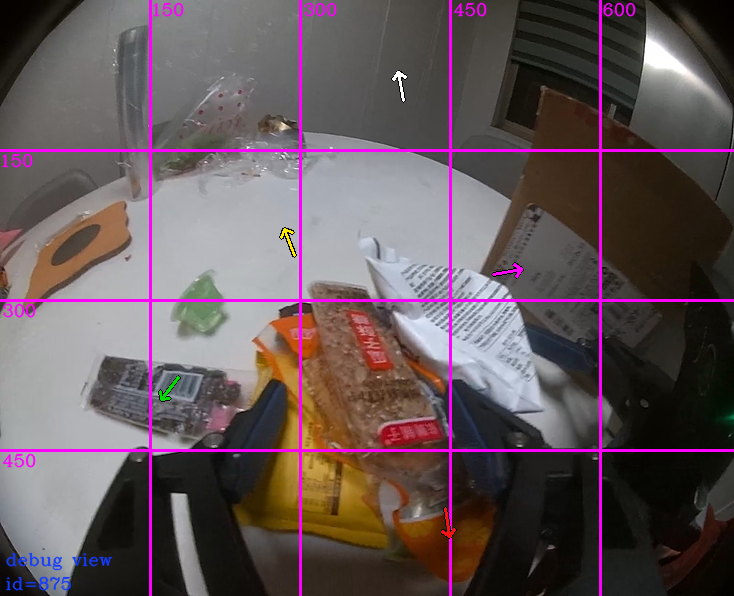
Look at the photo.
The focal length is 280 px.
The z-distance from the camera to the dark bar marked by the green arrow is 118 mm.
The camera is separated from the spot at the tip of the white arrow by 1066 mm.
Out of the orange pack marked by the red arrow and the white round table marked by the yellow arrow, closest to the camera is the orange pack.
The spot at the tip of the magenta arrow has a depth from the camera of 188 mm.
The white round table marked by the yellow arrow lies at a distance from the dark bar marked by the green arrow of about 209 mm.
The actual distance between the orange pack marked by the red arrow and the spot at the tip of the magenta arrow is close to 182 mm.
